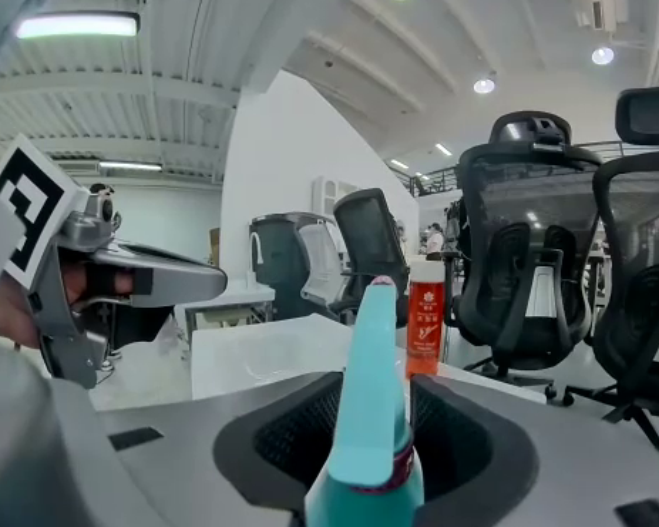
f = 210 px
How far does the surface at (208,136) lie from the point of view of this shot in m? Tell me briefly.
3.16 meters from the camera.
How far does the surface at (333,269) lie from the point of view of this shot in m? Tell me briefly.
1.40 meters from the camera.
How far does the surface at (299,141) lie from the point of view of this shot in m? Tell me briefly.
2.91 meters from the camera.
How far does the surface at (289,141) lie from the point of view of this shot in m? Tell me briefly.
2.83 meters from the camera.
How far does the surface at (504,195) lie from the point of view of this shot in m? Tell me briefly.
0.50 meters from the camera.
